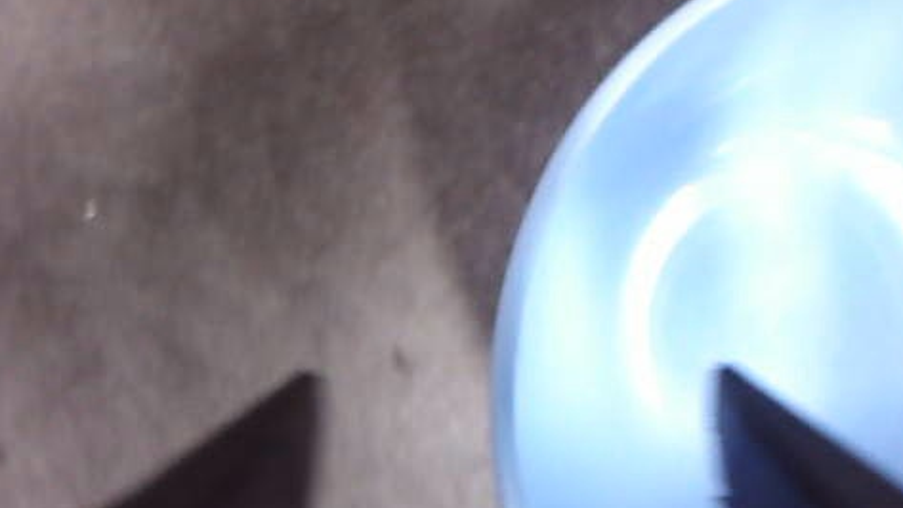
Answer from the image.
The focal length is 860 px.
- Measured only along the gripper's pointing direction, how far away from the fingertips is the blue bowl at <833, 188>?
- 0.060 meters
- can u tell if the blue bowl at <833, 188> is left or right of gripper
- right
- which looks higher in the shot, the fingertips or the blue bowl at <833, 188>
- the blue bowl at <833, 188>
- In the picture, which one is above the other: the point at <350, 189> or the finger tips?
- the point at <350, 189>
